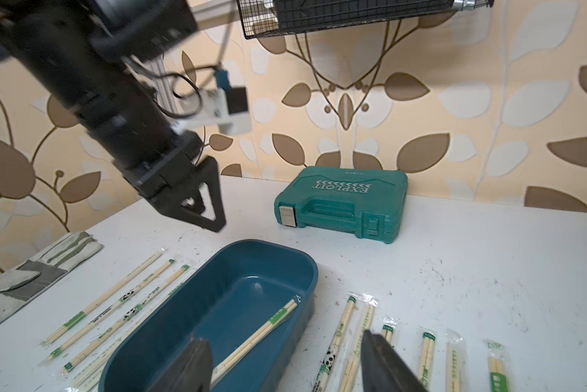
Who's closer to the camera, the grey cloth @ (39, 273) or the smooth plastic tray @ (256, 273)?
(A) the smooth plastic tray
(B) the grey cloth
Answer: (A) the smooth plastic tray
Tell me the distance between the camera and the green tool case @ (332, 198).
(A) 26.9 cm
(B) 50.7 cm
Answer: (B) 50.7 cm
Tell me the distance between the grey cloth @ (39, 273) and the smooth plastic tray @ (256, 273).
(A) 48.0 cm
(B) 171.9 cm
(C) 325.6 cm
(D) 90.8 cm
Answer: (A) 48.0 cm
